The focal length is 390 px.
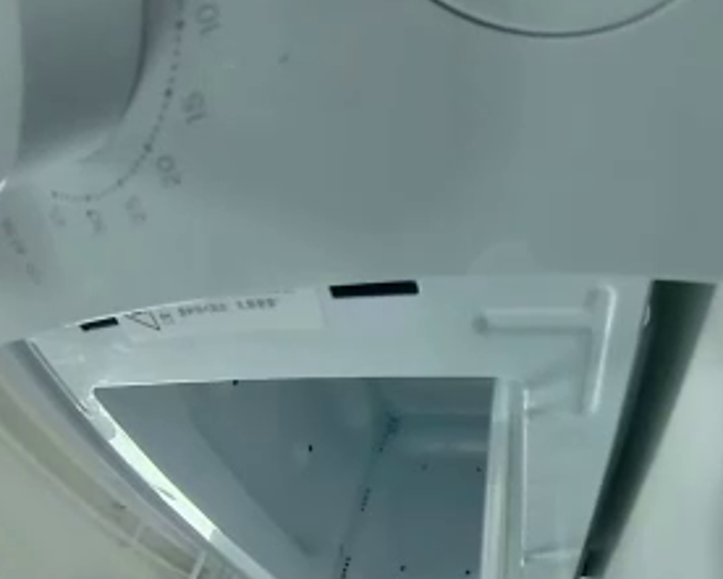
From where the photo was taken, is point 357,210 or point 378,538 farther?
point 378,538

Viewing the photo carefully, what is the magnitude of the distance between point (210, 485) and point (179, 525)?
0.127 feet

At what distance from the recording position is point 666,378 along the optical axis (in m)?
0.097

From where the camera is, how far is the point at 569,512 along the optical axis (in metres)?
0.115

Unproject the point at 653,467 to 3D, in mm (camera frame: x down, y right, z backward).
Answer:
(55, 97, -99)

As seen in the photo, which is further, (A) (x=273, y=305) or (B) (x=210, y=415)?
(B) (x=210, y=415)

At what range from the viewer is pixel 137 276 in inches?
2.76

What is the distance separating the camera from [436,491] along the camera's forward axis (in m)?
0.367

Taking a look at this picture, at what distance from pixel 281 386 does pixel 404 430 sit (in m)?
0.190

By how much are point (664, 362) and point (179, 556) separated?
3.273 m

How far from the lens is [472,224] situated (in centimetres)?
4.9

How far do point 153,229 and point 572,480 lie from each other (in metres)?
0.129

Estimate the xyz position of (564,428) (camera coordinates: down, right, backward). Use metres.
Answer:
(0.037, 0.057, -0.098)

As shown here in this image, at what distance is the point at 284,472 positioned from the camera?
0.980 feet

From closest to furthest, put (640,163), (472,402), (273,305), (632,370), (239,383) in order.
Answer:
1. (640,163)
2. (632,370)
3. (273,305)
4. (239,383)
5. (472,402)

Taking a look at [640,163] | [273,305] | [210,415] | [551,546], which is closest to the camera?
[640,163]

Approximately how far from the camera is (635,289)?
0.242ft

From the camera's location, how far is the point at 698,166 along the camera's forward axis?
3.6 centimetres

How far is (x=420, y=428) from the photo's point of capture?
44.6 centimetres

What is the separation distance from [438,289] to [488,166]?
0.047 m

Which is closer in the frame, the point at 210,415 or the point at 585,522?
the point at 585,522

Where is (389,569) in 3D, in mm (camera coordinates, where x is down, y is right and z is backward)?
(243, 11, -297)

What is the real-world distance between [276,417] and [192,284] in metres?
0.266
